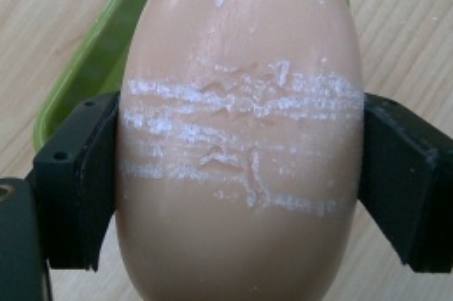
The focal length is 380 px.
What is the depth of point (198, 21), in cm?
8.3
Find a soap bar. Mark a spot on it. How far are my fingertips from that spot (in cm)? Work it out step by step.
Where the fingertips would meet: at (229, 120), depth: about 11.2 cm
Soap bar: at (240, 132), depth: about 7.7 cm
Forward = object depth - fingertip depth = 7.7 - 11.2 = -3.5 cm
Right of the fingertips: about -0.1 cm
Down from the fingertips: about 0.2 cm
Total distance = sqrt(forward^2 + right^2 + down^2) = sqrt((-3.5)^2 + (-0.1)^2 + 0.2^2) = 3.5 cm
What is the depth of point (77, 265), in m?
0.07
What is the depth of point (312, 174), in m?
0.08
